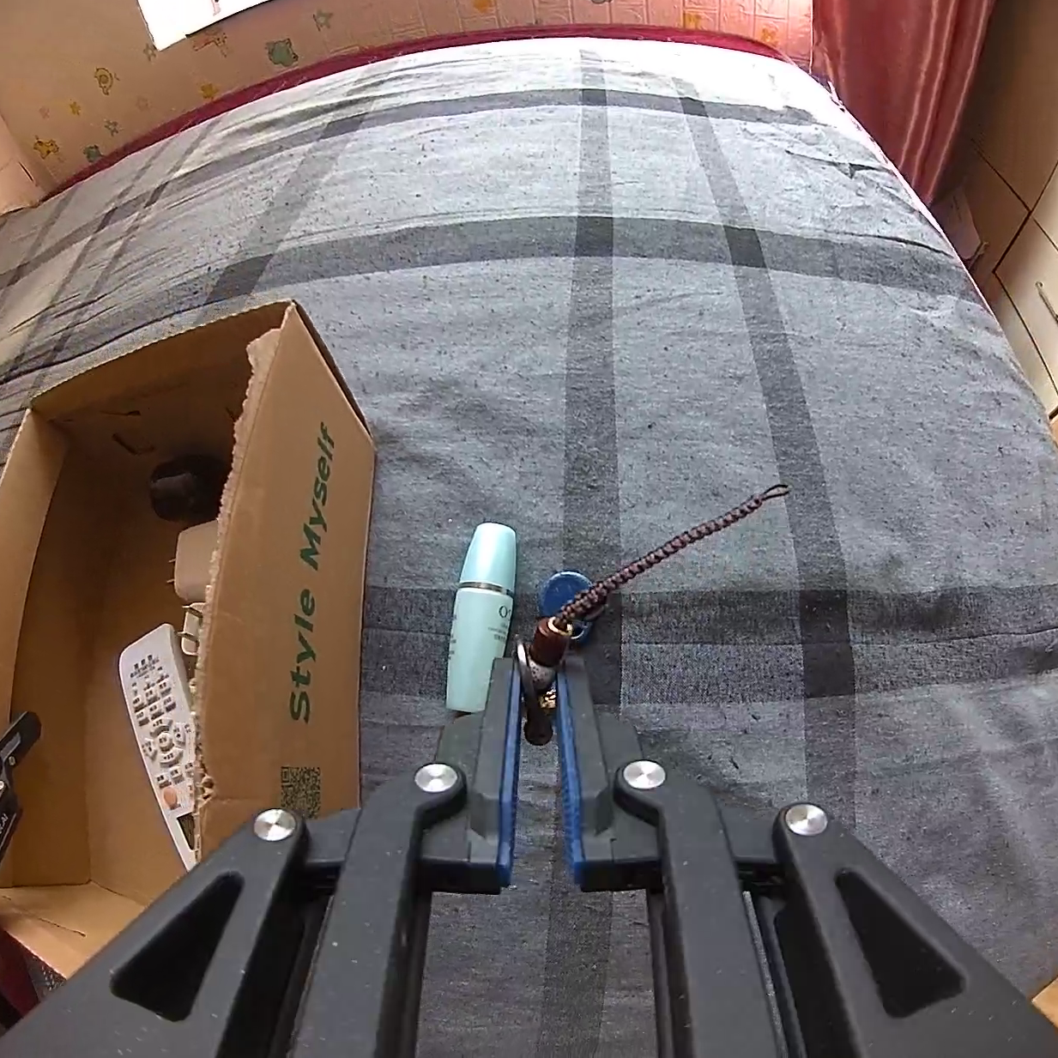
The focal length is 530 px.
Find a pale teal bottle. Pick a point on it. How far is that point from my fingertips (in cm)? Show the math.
Where the fingertips would meet: at (541, 684), depth ≈ 12.9 cm
Pale teal bottle: at (482, 614), depth ≈ 22.4 cm
Ahead = object depth − fingertip depth = 22.4 − 12.9 = 9.5 cm
Right of the fingertips ≈ -2.4 cm
Down from the fingertips ≈ -0.4 cm
Distance = √(ahead² + right² + down²) = √(9.5² + (-2.4)² + (-0.4)²) = 9.8 cm
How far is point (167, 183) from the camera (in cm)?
48.6
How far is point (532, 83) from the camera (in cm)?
46.2
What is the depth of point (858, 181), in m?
0.36
